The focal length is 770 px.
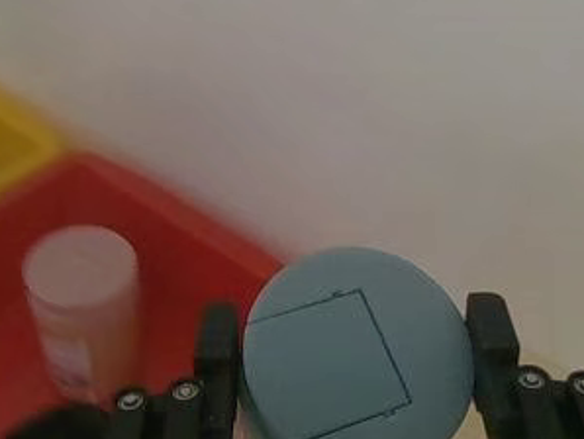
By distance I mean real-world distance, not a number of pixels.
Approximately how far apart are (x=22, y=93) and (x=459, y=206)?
288mm

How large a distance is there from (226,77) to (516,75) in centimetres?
14.9

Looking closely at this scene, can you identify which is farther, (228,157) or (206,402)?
(228,157)

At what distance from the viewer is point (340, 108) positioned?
1.136 ft

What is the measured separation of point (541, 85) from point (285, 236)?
176 millimetres

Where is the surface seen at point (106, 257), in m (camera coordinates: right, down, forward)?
(-0.085, 0.017, 0.360)

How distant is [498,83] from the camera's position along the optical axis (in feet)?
0.948

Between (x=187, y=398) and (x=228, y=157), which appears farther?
(x=228, y=157)

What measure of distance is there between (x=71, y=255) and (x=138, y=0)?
0.421ft

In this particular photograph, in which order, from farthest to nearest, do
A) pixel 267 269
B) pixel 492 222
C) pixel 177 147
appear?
pixel 177 147 > pixel 267 269 > pixel 492 222

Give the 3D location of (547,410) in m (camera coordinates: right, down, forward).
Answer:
(0.049, 0.036, 0.147)

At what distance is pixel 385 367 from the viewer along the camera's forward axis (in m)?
0.161

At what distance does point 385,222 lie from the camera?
373 millimetres

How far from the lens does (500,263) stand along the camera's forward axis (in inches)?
13.48

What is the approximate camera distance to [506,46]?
27.7 cm

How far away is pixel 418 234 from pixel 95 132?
0.207m

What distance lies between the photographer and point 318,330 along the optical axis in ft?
0.540

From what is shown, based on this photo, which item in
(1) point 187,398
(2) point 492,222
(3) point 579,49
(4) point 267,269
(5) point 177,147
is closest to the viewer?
(1) point 187,398

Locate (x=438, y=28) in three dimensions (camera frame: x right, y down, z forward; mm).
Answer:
(56, -74, 291)

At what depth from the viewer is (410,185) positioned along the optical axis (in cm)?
34.9

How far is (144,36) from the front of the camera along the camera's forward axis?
0.390m

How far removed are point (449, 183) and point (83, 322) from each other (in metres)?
0.173

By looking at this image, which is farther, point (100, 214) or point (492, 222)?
point (100, 214)
